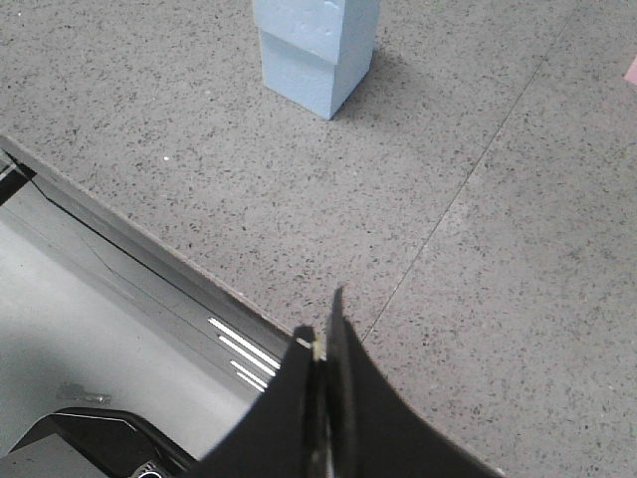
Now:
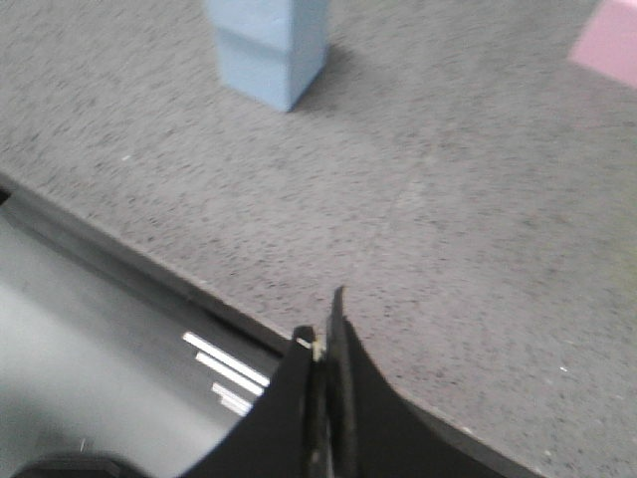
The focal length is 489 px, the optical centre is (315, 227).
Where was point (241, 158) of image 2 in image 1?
[281, 167]
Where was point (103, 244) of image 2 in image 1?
[137, 246]
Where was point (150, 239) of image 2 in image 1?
[190, 245]
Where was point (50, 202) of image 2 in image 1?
[87, 201]
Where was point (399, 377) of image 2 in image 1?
[435, 411]
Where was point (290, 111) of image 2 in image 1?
[332, 118]
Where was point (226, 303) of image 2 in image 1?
[263, 317]
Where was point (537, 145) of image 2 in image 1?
[588, 172]
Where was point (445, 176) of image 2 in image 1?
[490, 199]
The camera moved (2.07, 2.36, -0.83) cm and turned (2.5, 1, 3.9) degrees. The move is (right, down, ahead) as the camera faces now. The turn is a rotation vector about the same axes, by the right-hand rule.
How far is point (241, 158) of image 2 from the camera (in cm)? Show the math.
Match in image 1: (281, 167)
Lens distortion: small
Corrected for the turn = (281, 167) rotated by (-2.5, -1, -3.9) degrees = (269, 191)
Shift in y = 191 - 158 = 33 px
Pixels from centre = 191 - 227 = -36 px
Depth = (focal length * move down - pixels from centre * move ahead) / shift = (489 * 2.36 - (-36) * (-0.83)) / 33 = (1154.04 - 29.88) / 33 = 1124.16 / 33 = 34.1 cm
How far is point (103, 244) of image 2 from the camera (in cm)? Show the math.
Match in image 1: (137, 246)
Lens distortion: small
Corrected for the turn = (137, 246) rotated by (-2.5, -1, -3.9) degrees = (129, 280)
Shift in y = 280 - 244 = 36 px
Pixels from centre = 280 - 227 = 53 px
Depth = (focal length * move down - pixels from centre * move ahead) / shift = (489 * 2.36 - 53 * (-0.83)) / 36 = (1154.04 - (-43.99)) / 36 = 1198.03 / 36 = 33.3 cm
